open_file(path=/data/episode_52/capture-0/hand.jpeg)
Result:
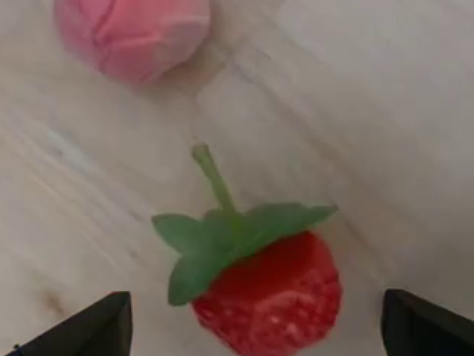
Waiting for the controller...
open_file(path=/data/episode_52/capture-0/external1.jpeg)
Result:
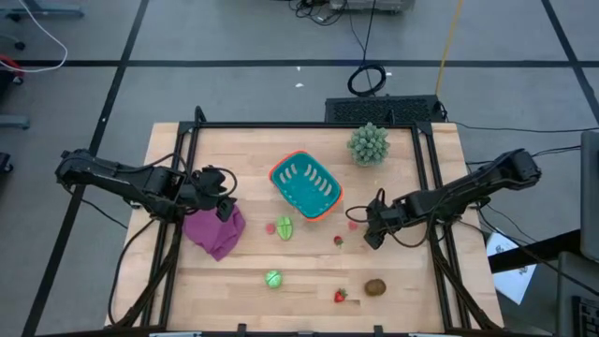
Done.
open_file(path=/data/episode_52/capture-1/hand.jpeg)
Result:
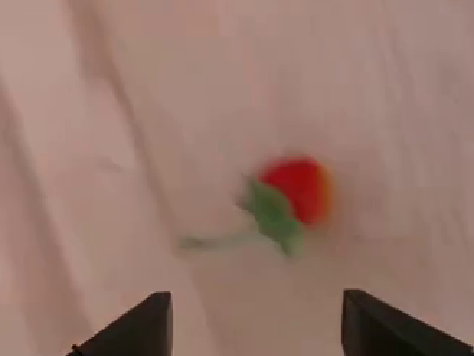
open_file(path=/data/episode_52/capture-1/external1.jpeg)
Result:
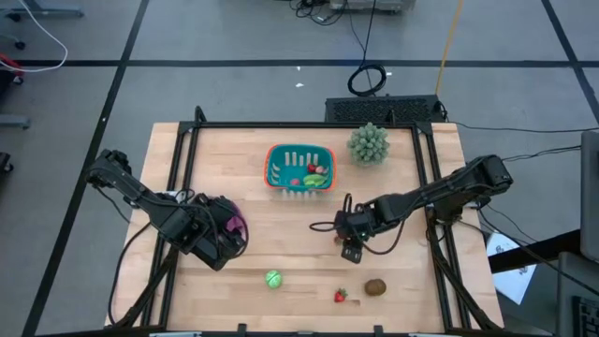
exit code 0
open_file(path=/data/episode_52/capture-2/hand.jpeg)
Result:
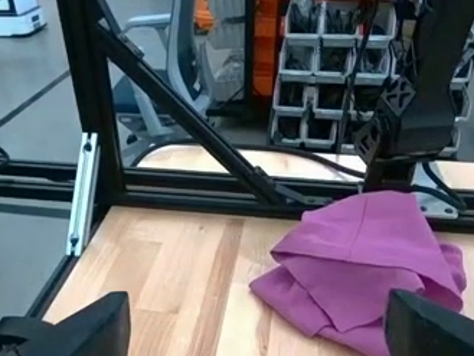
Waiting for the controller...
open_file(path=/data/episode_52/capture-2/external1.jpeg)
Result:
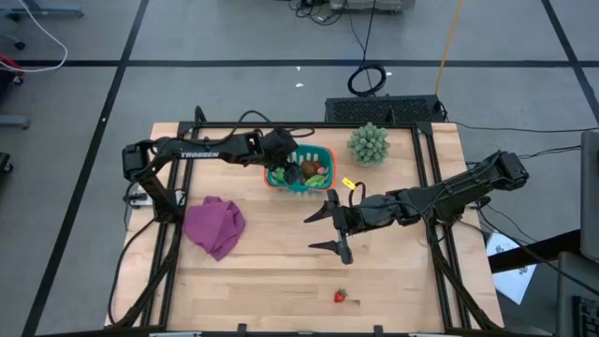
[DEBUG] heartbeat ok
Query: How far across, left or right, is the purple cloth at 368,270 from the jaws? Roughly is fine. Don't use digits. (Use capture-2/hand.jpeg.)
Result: thirteen centimetres to the right
